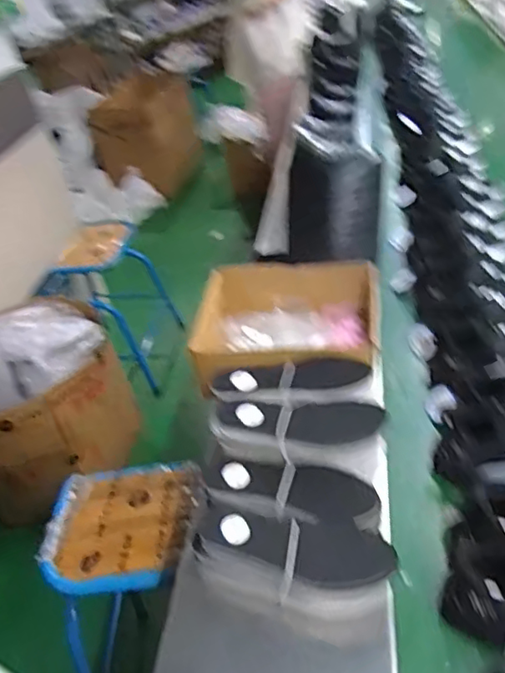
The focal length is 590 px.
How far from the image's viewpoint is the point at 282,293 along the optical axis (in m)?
0.959

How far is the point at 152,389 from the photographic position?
75.03 inches

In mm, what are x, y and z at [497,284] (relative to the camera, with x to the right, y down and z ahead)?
(409, -87, 953)

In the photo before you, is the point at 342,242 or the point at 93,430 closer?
the point at 342,242

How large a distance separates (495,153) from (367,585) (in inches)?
47.73

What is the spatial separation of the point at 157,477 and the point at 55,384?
1.832 ft

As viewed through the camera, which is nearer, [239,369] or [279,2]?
[239,369]

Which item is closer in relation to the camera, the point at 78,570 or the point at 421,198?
the point at 78,570

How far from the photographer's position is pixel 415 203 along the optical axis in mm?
1277

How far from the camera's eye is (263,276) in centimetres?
94.4

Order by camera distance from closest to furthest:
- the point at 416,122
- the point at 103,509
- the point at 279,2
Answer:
the point at 103,509 → the point at 416,122 → the point at 279,2

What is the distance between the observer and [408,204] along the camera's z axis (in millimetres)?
1290

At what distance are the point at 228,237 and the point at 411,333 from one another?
6.824 ft

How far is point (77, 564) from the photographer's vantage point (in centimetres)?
86.3

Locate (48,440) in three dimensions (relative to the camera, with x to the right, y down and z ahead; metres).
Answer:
(-0.478, 0.245, 1.419)

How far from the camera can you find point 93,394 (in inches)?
57.23

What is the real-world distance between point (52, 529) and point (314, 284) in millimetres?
556

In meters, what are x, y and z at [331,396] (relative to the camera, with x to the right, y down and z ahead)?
(0.101, 0.075, 0.731)

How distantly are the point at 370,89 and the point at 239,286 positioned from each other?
1235mm

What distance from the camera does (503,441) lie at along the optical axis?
66.8 centimetres

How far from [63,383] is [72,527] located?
55.4 cm

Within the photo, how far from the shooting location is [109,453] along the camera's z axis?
1522mm

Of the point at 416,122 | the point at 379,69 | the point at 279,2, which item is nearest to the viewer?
the point at 416,122
